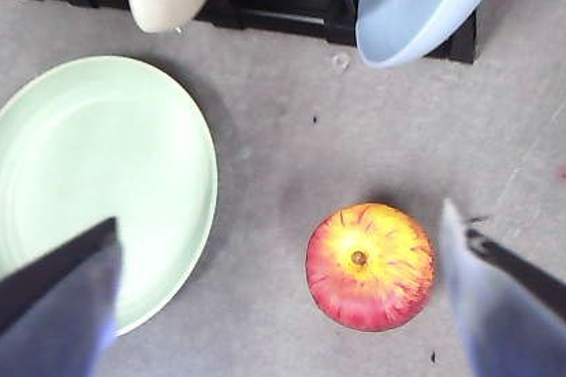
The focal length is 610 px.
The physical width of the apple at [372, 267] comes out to 7.0 centimetres.
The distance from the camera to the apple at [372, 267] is 32.8 centimetres.
